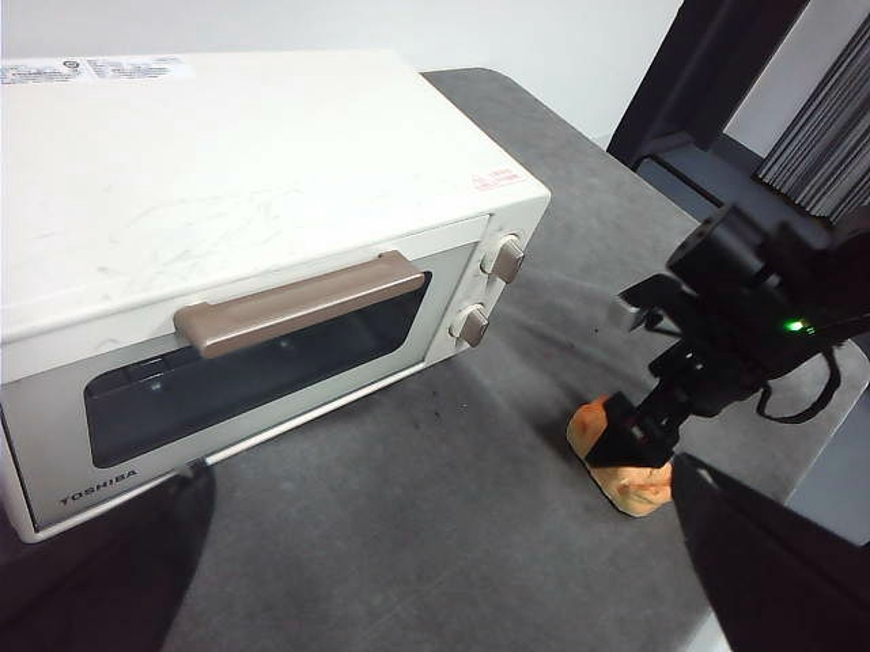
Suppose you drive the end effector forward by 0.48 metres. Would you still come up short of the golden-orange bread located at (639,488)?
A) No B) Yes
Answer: A) No
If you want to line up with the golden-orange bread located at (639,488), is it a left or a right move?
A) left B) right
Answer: B) right
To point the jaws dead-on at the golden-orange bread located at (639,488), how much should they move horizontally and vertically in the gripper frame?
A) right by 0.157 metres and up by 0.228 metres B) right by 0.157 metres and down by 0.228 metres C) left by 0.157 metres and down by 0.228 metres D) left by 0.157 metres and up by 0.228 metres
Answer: B) right by 0.157 metres and down by 0.228 metres
